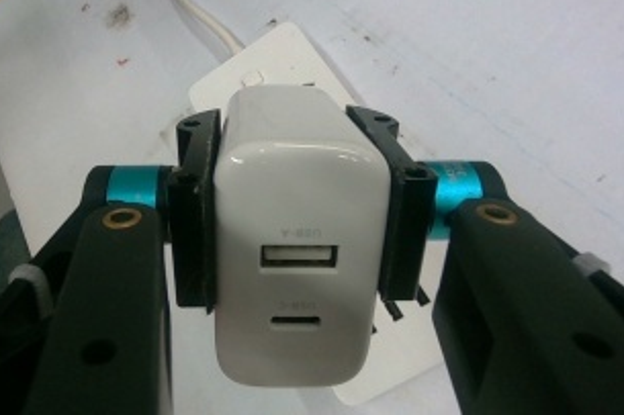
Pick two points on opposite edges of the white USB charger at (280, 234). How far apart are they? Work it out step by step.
True size: about 3.1 cm
Endpoints: (217, 233), (383, 238)
Size in the image = sqrt((383 - 217)^2 + (238 - 233)^2) = 166 px
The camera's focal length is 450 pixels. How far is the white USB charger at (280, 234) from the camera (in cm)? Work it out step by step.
Distance from the camera = focal length * true size / size in the image = 450 * 3.1 / 166 = 8.4 cm
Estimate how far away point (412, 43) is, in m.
0.285
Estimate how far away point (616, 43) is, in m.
0.238
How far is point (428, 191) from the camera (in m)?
0.083
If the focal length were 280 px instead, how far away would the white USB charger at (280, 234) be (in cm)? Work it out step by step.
Distance from the camera = focal length * true size / size in the image = 280 * 3.1 / 166 = 5.2 cm
